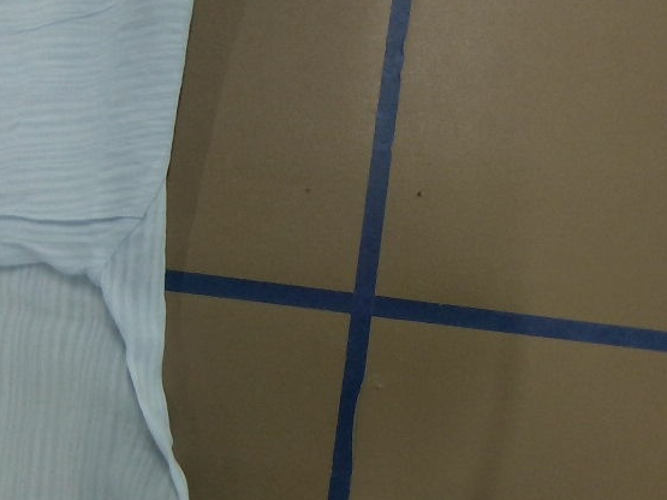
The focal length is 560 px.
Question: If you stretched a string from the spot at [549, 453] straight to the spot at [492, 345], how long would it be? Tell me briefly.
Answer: Around 5.7 cm.

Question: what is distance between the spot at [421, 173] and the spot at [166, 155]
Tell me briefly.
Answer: Around 12.1 cm, point to point.

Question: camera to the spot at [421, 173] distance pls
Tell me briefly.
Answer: About 27.2 cm.

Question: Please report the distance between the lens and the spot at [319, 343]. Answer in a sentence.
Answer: It's 26.1 cm away.

